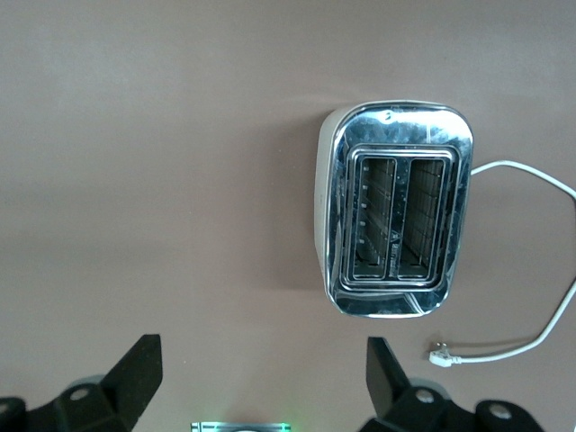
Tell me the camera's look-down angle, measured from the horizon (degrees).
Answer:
74
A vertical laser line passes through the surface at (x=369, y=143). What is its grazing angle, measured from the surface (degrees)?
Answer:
88
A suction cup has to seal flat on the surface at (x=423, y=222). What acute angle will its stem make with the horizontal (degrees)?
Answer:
7
